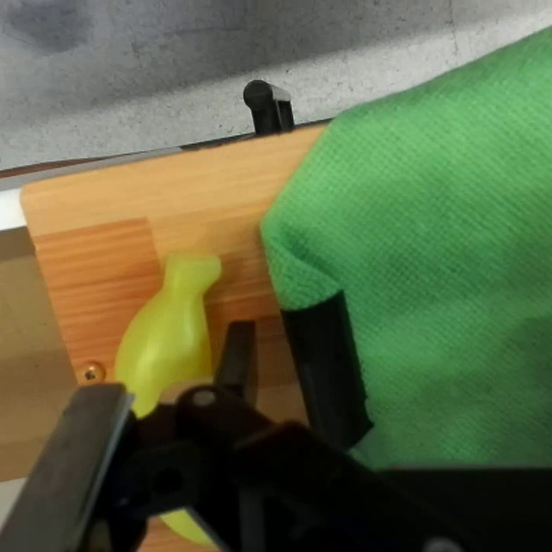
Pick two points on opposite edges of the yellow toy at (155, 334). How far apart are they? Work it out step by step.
True size ≈ 2.4 cm
Opposite edges: (125, 332), (209, 339)
Size in pixels = √((209 - 125)² + (339 - 332)²) = 84 px
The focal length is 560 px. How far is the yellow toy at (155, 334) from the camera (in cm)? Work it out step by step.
Depth = focal length · true size / size in pixels = 560 · 2.4 / 84 = 16.0 cm
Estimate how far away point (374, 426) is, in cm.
18.3
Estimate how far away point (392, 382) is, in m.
0.178
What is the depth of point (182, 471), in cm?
11.3
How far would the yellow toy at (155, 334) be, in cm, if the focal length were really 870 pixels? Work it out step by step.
Depth = focal length · true size / size in pixels = 870 · 2.4 / 84 = 24.9 cm
